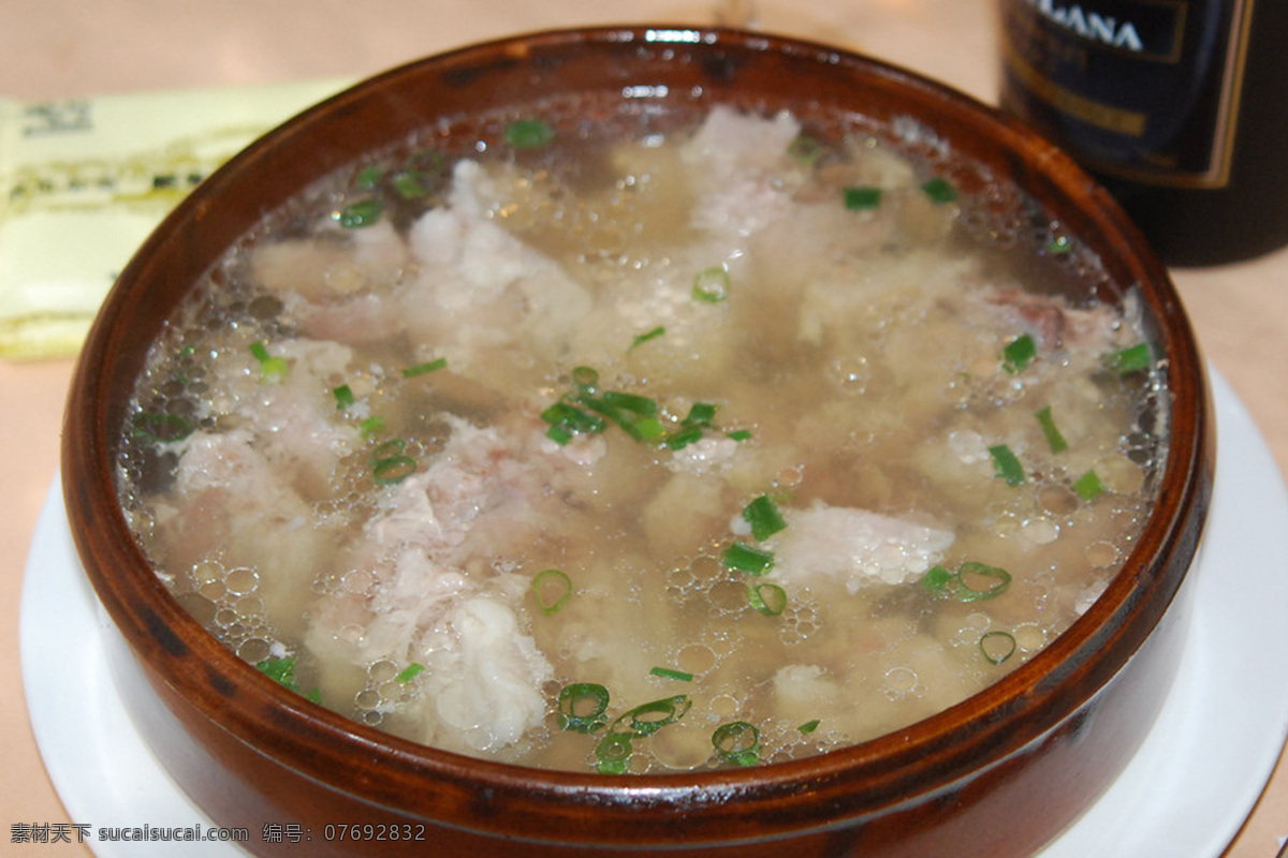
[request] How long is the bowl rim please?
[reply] 23.0 cm
